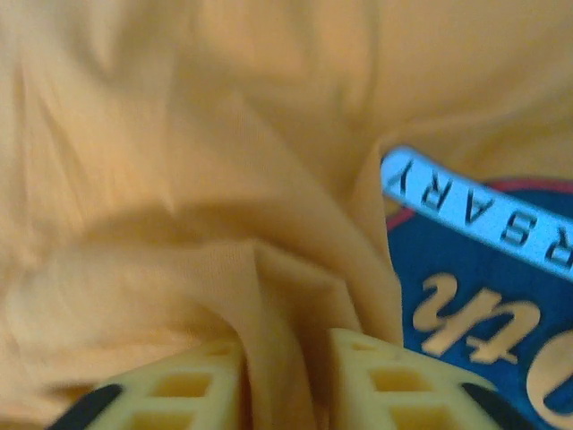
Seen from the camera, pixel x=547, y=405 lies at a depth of 12.2 cm.
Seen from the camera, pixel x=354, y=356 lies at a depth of 7.5 cm.
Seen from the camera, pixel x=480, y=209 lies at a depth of 12.4 cm.
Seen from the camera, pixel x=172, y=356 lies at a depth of 7.7 cm.
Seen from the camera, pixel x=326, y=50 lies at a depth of 13.0 cm.
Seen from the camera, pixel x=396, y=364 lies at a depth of 7.1 cm.
